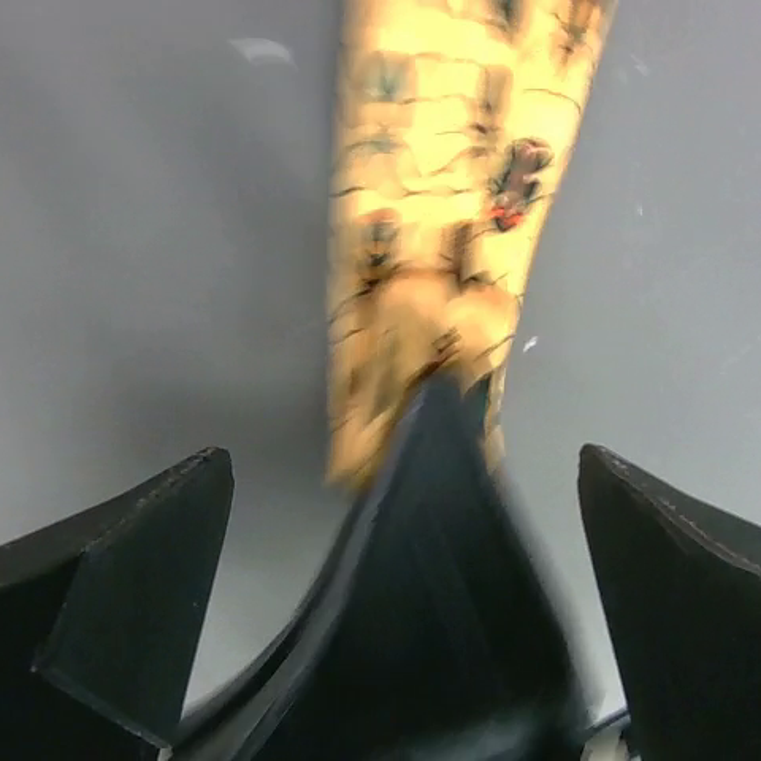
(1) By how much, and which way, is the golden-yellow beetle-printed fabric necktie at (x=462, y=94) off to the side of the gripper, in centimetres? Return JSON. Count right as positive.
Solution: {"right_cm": 1.4}
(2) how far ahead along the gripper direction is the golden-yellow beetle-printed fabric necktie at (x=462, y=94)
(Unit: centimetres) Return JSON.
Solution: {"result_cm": 6.6}
